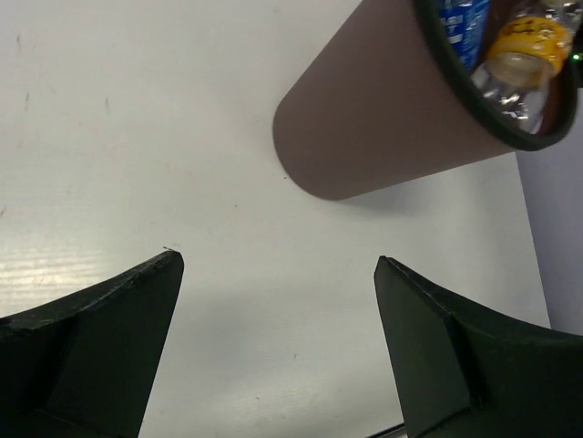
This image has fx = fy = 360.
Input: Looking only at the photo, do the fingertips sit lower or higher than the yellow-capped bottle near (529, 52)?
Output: lower
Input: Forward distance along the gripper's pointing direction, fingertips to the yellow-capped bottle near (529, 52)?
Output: roughly 20.1 centimetres
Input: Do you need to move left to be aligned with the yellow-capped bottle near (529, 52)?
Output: no
